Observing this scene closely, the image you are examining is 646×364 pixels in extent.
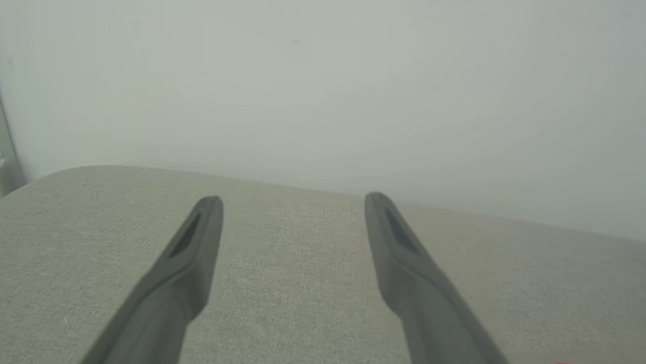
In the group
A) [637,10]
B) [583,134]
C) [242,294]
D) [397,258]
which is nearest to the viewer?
[397,258]

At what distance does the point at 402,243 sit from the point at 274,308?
0.684ft

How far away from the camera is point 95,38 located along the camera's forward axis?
1.920 ft

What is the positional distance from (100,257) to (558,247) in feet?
1.525

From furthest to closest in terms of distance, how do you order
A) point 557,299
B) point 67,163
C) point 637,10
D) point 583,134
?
point 67,163 → point 583,134 → point 637,10 → point 557,299

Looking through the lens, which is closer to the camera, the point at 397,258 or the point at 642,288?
the point at 397,258

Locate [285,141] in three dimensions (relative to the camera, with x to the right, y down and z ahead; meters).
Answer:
(-0.066, -0.072, 0.634)

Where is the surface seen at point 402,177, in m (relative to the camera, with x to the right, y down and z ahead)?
(0.139, -0.009, 0.643)

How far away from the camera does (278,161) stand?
652 mm

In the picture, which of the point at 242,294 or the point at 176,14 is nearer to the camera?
the point at 242,294

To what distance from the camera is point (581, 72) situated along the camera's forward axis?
54.4 centimetres

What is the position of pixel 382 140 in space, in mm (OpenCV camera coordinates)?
(100, -71, 617)

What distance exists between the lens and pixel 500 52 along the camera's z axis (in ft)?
1.780

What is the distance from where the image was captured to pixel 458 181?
0.637m

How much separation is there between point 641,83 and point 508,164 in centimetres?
22.3

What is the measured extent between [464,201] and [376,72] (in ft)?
0.921

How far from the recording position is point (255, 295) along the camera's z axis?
280mm

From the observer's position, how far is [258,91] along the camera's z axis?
23.68 inches

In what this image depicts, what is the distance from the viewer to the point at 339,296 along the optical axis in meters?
0.289

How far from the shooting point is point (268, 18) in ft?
1.801

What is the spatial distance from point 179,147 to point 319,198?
13.65 inches

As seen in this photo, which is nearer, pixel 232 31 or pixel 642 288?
pixel 642 288

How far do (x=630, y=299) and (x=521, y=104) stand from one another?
0.336 m
